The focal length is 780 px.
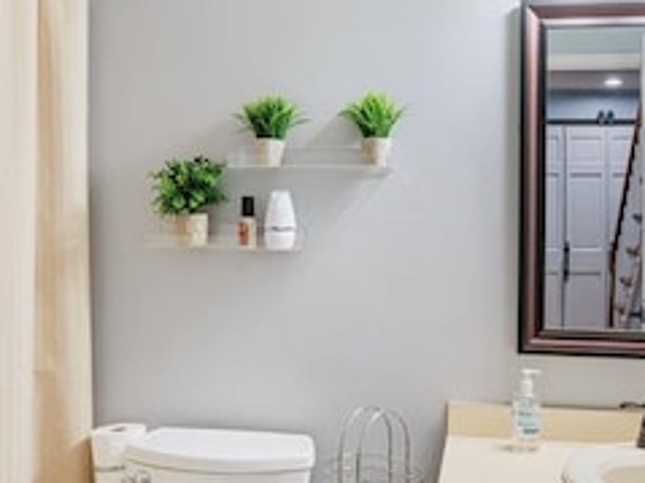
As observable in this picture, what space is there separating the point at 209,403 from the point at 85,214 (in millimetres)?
585

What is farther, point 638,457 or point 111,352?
point 111,352

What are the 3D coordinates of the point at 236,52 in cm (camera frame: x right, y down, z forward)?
(-22, -49, 204)

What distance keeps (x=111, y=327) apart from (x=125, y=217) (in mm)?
299

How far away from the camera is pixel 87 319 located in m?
2.04

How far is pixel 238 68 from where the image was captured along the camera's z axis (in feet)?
6.69

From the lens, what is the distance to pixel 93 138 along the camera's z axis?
213cm

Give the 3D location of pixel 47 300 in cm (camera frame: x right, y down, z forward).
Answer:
(-69, 15, 200)

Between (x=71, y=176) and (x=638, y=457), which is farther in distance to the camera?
(x=71, y=176)

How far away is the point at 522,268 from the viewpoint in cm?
185

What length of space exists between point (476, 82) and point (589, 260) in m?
0.51

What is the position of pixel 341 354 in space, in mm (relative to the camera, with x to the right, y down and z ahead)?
(51, 290, 1965)

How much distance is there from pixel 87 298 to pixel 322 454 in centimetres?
73

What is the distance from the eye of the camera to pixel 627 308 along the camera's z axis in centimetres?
182

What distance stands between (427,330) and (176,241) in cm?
66

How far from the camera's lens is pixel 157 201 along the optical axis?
6.57 ft

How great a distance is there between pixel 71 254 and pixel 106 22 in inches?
24.8

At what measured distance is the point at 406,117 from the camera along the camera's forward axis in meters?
1.94

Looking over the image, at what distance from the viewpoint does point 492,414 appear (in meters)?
1.86

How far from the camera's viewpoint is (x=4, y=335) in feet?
5.90
